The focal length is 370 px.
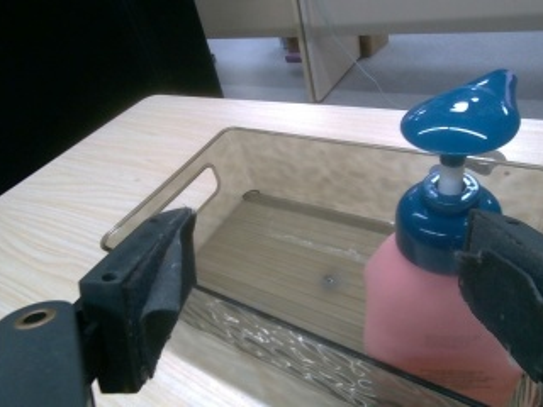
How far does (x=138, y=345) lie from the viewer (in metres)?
0.071

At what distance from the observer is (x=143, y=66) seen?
1331mm

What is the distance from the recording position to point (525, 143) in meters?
0.344

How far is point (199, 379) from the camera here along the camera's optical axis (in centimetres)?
25.0

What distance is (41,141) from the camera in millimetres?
1019

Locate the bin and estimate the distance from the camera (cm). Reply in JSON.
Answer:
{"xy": [272, 221], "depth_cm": 34.7}

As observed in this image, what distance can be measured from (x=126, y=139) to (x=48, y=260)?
0.227 m

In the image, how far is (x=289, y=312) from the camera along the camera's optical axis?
27.1cm

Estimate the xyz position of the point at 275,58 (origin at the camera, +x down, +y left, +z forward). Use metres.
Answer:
(-0.970, -0.032, 2.464)

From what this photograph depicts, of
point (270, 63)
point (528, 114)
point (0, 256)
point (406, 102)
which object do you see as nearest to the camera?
point (0, 256)

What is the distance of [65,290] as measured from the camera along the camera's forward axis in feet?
1.134

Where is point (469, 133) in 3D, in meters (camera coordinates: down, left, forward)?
(-0.021, -0.058, 0.105)

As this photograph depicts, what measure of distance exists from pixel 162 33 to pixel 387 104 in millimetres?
1001

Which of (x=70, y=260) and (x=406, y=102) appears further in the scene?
(x=406, y=102)

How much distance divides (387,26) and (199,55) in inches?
30.17

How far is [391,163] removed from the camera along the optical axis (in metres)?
0.274

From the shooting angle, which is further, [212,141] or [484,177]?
[212,141]

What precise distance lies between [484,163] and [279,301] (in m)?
0.174
